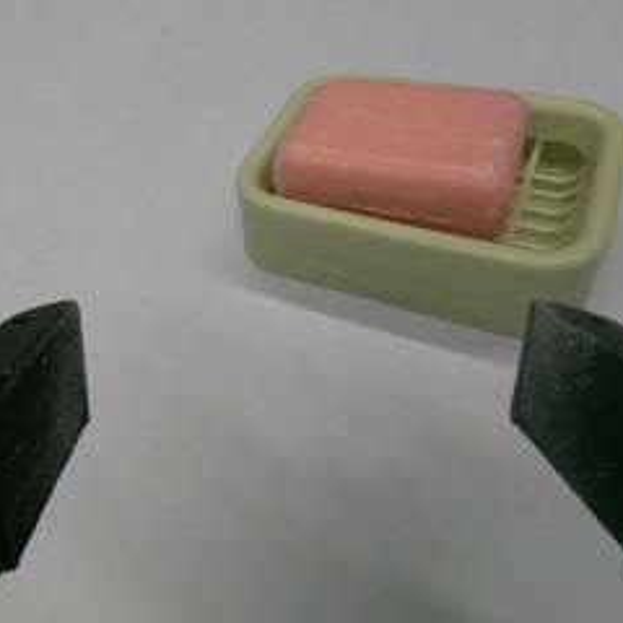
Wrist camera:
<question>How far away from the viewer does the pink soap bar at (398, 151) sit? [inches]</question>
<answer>Somewhere near 7.0 inches.</answer>
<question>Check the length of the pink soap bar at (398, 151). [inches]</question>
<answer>It measures roughly 2.9 inches.</answer>
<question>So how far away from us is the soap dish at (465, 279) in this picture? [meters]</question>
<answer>About 0.172 meters.</answer>
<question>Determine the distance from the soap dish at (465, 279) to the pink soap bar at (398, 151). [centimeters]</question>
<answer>I get 4.5 centimeters.</answer>
